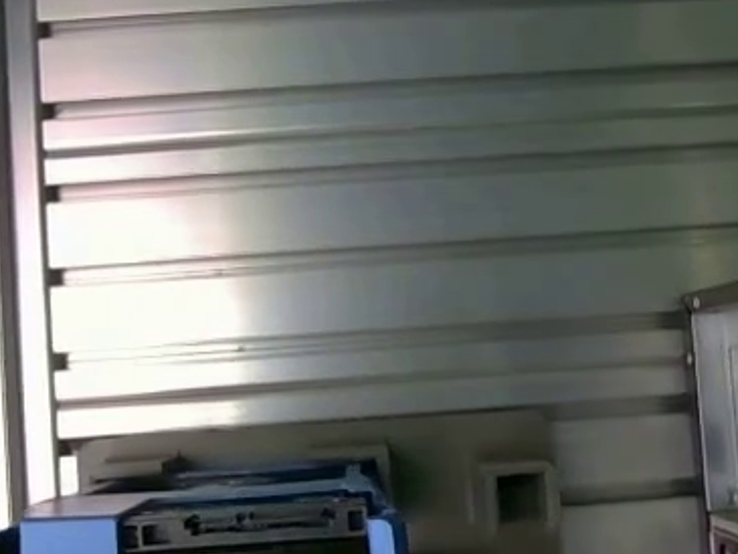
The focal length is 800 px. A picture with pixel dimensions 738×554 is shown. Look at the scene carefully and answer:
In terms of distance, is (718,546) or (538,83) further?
(538,83)

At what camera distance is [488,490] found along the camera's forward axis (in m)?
0.324

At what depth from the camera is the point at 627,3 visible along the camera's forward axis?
1.319ft

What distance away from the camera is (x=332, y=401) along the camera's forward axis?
1.217 feet

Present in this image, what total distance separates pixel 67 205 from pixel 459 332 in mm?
194

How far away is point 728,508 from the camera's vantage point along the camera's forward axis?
35.9 cm

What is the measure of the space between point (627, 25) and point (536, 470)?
0.222 metres

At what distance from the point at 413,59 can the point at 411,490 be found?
0.204 meters

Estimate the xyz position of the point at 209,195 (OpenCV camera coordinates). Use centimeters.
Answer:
(-7.6, -3.8, 38.0)

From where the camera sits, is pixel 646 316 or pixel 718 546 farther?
pixel 646 316

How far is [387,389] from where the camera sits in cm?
37.3

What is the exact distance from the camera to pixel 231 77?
38.8 cm

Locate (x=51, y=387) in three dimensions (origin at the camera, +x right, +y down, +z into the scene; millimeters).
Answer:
(-148, 51, 366)

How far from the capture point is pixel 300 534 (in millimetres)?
213

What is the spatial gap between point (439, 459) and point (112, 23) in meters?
0.259

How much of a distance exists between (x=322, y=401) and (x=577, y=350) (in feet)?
0.402

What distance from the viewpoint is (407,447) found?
1.201 ft

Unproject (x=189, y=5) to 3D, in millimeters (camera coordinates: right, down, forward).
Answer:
(-86, -130, 391)

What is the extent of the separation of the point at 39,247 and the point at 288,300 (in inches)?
4.70

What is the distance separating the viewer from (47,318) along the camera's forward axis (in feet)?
1.213

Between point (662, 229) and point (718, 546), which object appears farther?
point (662, 229)
